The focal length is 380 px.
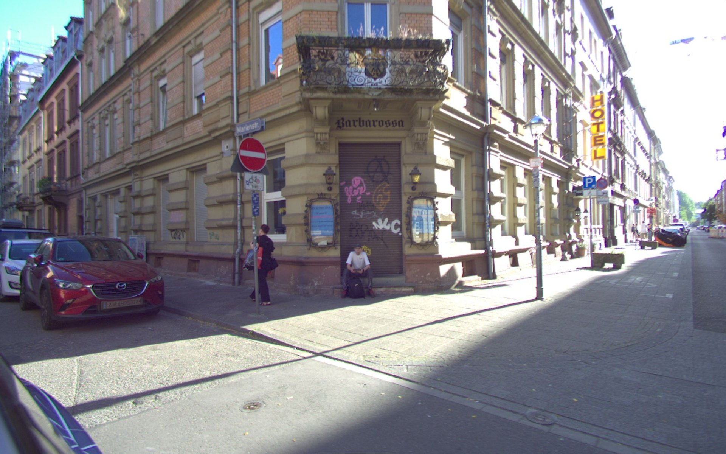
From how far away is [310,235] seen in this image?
849 centimetres

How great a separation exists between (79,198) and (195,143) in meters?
14.7

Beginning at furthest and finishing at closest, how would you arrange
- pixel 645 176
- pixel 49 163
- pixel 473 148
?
pixel 645 176 > pixel 49 163 > pixel 473 148

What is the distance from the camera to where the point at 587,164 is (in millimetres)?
21927

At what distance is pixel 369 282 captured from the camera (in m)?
8.11

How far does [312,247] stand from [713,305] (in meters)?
7.67

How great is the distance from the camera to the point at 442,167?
9.04 m

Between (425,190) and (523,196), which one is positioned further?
(523,196)

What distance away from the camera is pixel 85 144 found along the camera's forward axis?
824 inches

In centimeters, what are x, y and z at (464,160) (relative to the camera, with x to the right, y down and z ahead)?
(301, -178, 1064)

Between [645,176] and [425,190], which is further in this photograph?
[645,176]

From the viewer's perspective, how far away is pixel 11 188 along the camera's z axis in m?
42.1

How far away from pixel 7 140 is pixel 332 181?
44.3 m

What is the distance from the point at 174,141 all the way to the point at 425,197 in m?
9.05

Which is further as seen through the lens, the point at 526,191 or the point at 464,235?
the point at 526,191

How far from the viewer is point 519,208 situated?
42.1 ft

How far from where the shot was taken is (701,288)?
852 centimetres

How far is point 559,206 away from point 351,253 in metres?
12.9

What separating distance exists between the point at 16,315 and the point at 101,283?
2.61m

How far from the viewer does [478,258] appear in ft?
33.6

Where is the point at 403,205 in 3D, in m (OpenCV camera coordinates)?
(1.08, -0.47, 8.87)

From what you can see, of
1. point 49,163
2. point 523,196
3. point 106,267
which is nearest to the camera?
point 106,267

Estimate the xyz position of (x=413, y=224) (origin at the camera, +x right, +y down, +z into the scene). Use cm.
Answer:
(127, -4, 859)
